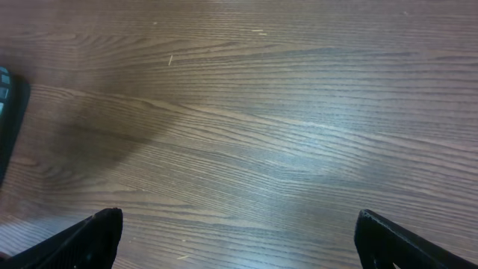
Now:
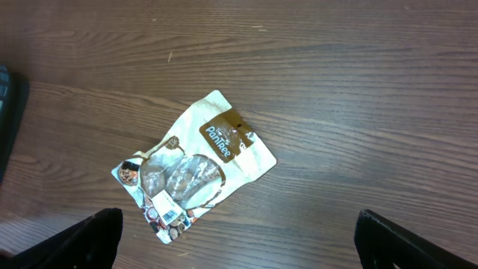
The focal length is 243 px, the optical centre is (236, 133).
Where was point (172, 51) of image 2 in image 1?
[172, 54]
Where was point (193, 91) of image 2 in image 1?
[193, 94]
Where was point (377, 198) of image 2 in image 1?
[377, 201]
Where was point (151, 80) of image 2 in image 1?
[152, 83]
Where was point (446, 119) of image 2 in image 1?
[445, 123]
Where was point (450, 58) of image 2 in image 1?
[449, 63]
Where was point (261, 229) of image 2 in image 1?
[260, 233]
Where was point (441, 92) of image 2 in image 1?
[439, 96]
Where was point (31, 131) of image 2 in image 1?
[32, 133]
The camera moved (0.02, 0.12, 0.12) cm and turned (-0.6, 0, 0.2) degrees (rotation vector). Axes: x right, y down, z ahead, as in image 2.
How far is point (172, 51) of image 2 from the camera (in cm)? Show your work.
In image 1: (172, 54)
Lens distortion: small
With the camera's turn undone = (172, 54) rotated by (0.6, 0, -0.2) degrees = (171, 51)
Disparity in x = 171 − 172 = -1 px, too small to triangulate
Depth by eye ≈ 44.7 cm
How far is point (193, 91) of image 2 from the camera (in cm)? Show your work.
In image 1: (193, 94)
Lens distortion: small
With the camera's turn undone = (193, 94) rotated by (0.6, 0, -0.2) degrees = (193, 92)
Disparity in y = 92 − 91 = 1 px, too small to triangulate
Depth by eye ≈ 42.4 cm
